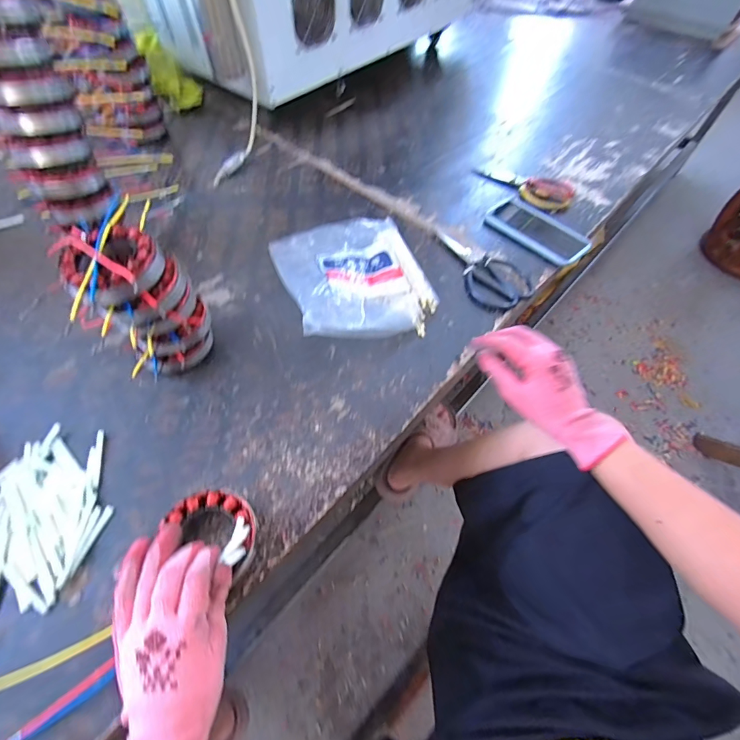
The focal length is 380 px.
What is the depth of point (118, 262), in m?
0.35
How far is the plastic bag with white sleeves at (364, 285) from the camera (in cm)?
54.5
